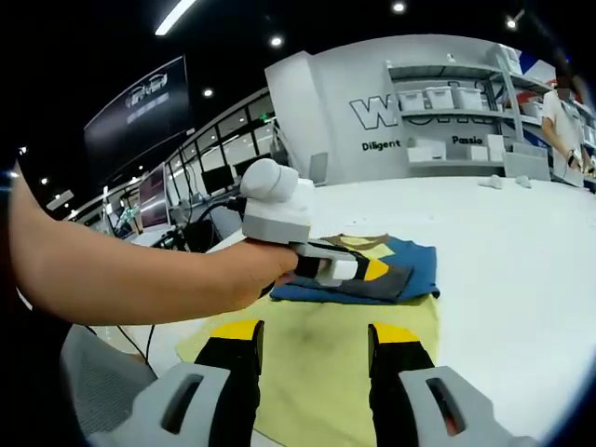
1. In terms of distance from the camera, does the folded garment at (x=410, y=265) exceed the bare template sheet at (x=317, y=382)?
Yes
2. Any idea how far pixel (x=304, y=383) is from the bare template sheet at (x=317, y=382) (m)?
0.015
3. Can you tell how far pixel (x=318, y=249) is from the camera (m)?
0.198
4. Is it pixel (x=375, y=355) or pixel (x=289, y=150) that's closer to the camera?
pixel (x=375, y=355)
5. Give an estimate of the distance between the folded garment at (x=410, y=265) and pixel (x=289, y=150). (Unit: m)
2.556
